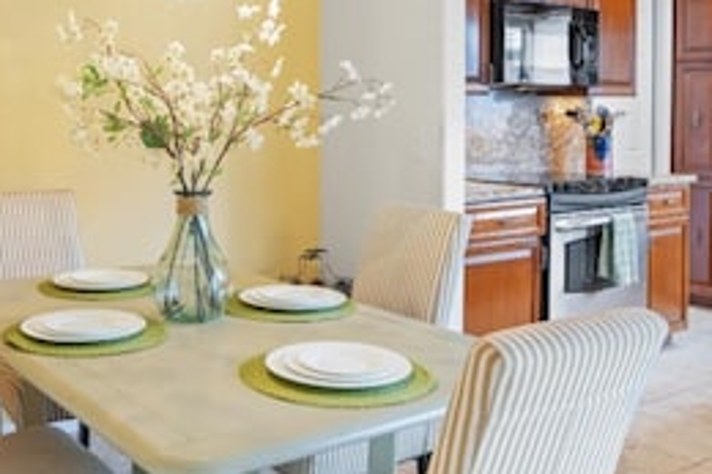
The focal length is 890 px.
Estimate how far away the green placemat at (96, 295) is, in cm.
239.4
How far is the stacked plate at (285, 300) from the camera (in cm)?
228.9
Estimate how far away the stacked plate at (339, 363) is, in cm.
170.0
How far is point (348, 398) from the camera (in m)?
1.603
